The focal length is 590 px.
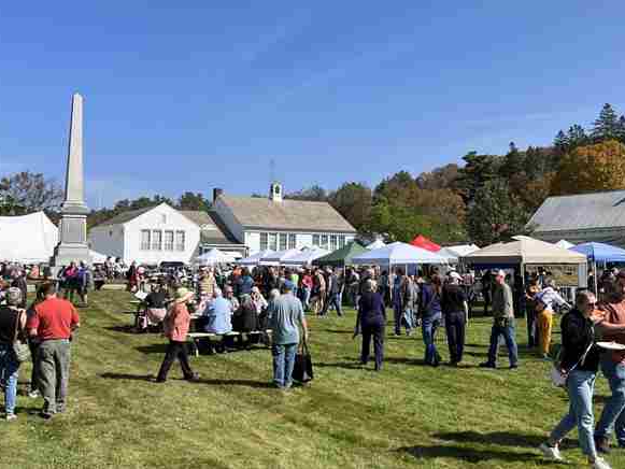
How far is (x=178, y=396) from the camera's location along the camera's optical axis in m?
8.63

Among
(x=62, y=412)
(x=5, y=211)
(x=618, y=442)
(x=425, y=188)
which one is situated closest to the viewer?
(x=5, y=211)

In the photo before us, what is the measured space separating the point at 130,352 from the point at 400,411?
6805mm

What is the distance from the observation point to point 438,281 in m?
13.1

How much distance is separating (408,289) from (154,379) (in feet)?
25.1

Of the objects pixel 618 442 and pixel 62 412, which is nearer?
pixel 618 442

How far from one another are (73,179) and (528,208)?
173ft

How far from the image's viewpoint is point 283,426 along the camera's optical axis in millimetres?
7214

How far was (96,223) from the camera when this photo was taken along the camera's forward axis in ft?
260

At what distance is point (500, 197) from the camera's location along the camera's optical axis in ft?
129

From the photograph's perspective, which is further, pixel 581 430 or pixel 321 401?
pixel 321 401

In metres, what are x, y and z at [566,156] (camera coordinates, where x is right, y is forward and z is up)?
(27.09, 63.46, 8.33)

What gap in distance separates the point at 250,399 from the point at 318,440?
2.04 meters

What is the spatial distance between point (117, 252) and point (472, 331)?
37.6 metres

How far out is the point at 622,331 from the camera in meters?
5.96

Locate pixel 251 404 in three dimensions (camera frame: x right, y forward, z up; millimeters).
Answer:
(-858, 8213, -2379)

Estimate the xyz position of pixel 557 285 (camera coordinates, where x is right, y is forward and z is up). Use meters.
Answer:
(7.44, 18.02, -1.55)

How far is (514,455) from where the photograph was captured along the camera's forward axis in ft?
20.3

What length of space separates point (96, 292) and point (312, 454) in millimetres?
21383

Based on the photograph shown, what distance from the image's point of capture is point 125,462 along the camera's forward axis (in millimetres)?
5905

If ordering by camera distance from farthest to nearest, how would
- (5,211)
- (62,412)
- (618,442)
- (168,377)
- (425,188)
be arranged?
(425,188), (168,377), (62,412), (618,442), (5,211)

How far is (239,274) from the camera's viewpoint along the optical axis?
21332 mm
